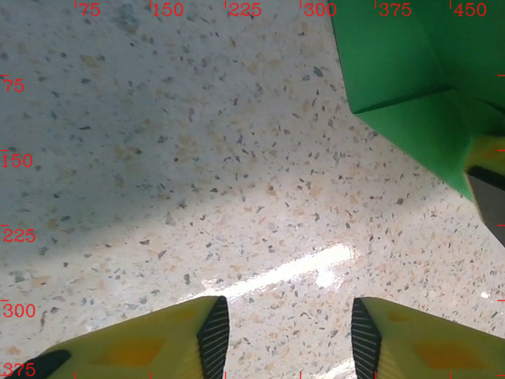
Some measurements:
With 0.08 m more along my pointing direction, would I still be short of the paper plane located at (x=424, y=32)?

yes

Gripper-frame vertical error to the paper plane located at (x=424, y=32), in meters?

up by 0.058

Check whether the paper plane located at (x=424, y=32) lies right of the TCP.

yes

